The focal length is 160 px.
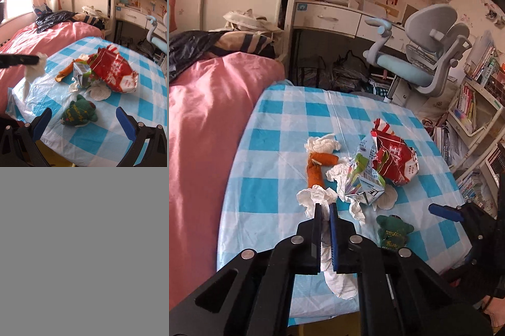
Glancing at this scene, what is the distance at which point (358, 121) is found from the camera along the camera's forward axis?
1.219 feet

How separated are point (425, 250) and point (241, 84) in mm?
538

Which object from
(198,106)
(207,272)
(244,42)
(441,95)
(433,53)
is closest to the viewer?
(207,272)

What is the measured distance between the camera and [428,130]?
0.90 m

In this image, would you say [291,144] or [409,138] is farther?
[409,138]

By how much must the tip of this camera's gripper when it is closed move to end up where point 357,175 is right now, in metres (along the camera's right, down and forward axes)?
(0.036, -0.025, 0.065)

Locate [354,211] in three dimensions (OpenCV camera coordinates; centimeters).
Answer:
(2.5, 6.1, 21.8)

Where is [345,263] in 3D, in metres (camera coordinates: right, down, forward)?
(0.005, 0.045, 0.066)

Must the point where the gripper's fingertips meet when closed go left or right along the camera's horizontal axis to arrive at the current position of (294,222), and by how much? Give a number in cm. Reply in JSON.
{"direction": "left", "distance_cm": 4.2}

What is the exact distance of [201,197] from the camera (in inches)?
6.25

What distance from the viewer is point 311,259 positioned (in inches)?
2.64

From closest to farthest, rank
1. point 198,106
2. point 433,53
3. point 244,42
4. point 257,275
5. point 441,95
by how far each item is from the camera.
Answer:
1. point 257,275
2. point 198,106
3. point 244,42
4. point 433,53
5. point 441,95

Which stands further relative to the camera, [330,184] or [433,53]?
[433,53]

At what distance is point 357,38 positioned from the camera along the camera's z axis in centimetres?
80.3

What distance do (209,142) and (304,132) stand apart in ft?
0.59

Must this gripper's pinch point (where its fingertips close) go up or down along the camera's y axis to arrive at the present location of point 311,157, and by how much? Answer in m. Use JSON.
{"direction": "up", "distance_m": 0.051}

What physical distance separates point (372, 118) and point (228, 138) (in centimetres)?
33.9

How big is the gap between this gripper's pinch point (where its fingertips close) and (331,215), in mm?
28

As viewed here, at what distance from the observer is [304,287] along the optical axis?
0.14 meters

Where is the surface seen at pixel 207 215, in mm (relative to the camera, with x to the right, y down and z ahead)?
(-175, 66, 156)

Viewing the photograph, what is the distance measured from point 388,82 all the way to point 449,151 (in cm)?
88.0

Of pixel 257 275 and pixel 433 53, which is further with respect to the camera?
pixel 433 53

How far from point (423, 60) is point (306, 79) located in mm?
936

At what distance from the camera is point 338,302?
0.454ft

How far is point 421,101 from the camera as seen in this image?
848 millimetres

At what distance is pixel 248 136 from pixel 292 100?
161 mm

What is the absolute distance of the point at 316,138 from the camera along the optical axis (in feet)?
0.93
